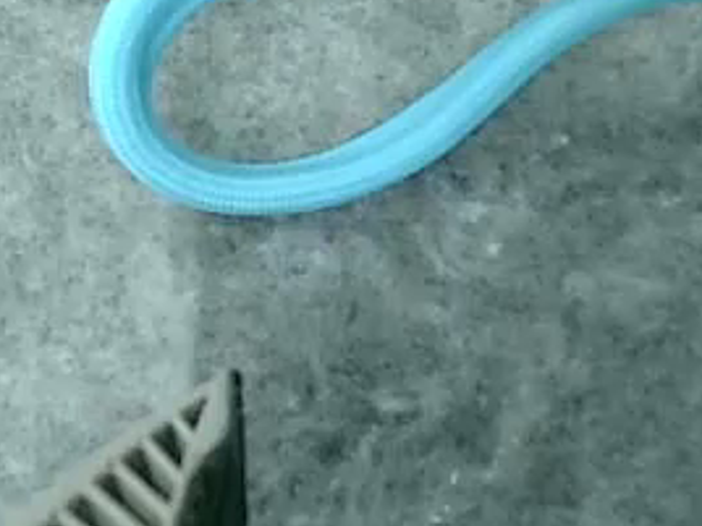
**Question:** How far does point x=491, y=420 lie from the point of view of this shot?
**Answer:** approx. 13.6 centimeters

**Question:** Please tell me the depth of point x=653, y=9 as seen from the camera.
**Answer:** approx. 14.2 centimeters

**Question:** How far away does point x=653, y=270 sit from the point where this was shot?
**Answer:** approx. 13.8 centimeters

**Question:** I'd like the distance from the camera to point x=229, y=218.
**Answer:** approx. 13.9 centimeters

